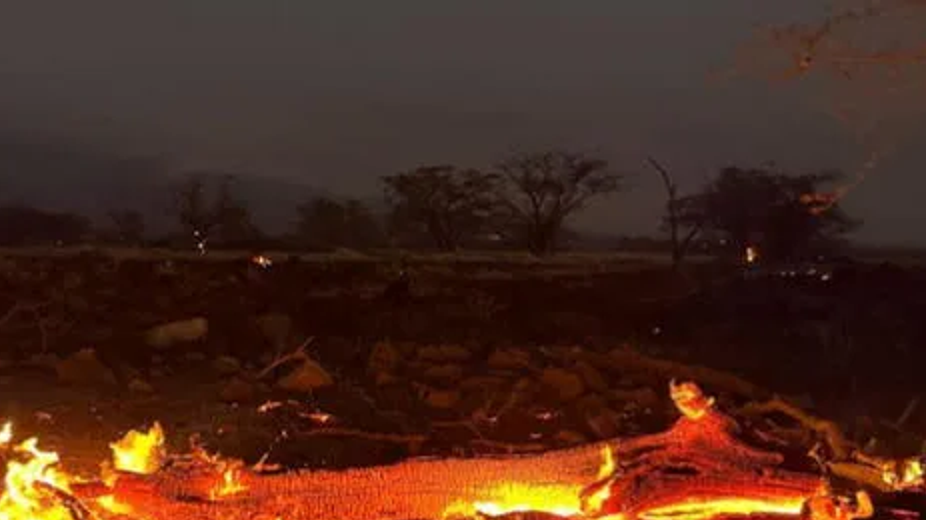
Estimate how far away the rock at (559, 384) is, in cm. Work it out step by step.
Opposite edges: (546, 368), (580, 396)
Physical size ≈ 37.7 cm
Apparent size = √((580 − 546)² + (396 − 368)²) = 44 px
Focal length ≈ 1160 px
Distance = focal length × physical size ÷ apparent size = 1160 × 37.7 ÷ 44 = 993.9 cm
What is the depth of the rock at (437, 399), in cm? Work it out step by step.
Opposite edges: (419, 394), (460, 398)
Physical size ≈ 35.3 cm
Apparent size = √((460 − 419)² + (398 − 394)²) = 41 px
Distance = focal length × physical size ÷ apparent size = 1160 × 35.3 ÷ 41 = 998.7 cm
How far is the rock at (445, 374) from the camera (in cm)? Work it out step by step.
Opposite edges: (423, 375), (463, 372)
Physical size ≈ 38.1 cm
Apparent size = √((463 − 423)² + (375 − 372)²) = 40 px
Distance = focal length × physical size ÷ apparent size = 1160 × 38.1 ÷ 40 = 1104.9 cm
